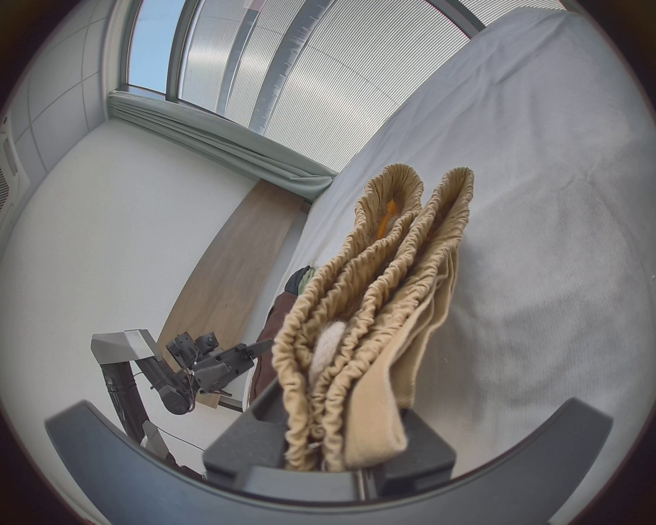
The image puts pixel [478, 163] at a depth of 0.18 metres.
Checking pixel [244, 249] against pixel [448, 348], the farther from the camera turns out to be pixel [244, 249].
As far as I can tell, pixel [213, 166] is 1.14 metres from the camera.
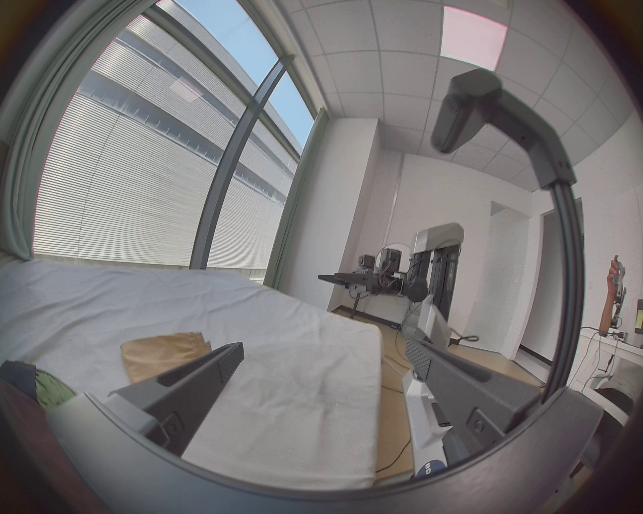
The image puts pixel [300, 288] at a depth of 2.24 metres.
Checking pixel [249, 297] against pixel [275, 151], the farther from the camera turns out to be pixel [275, 151].
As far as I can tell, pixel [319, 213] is 2.24 metres from the camera.
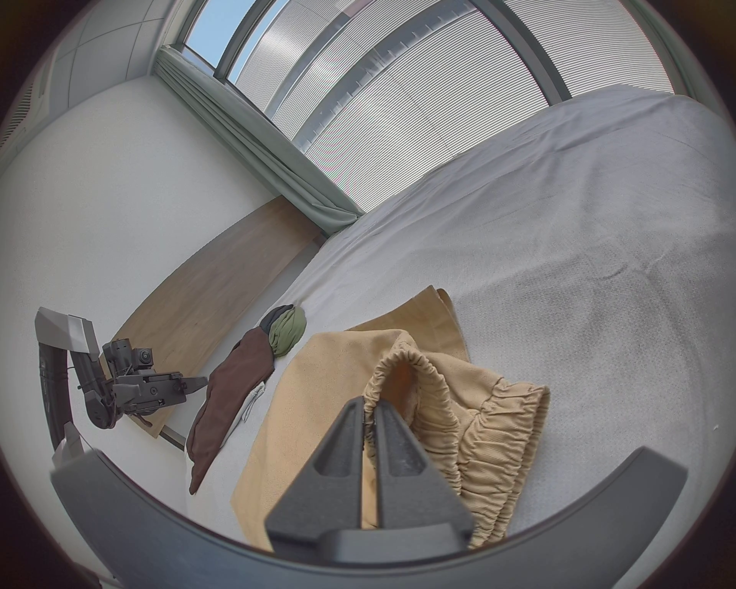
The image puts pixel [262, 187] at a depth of 1.17 metres.
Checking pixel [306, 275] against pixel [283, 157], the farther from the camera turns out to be pixel [283, 157].
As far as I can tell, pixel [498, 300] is 0.14 metres from the camera.
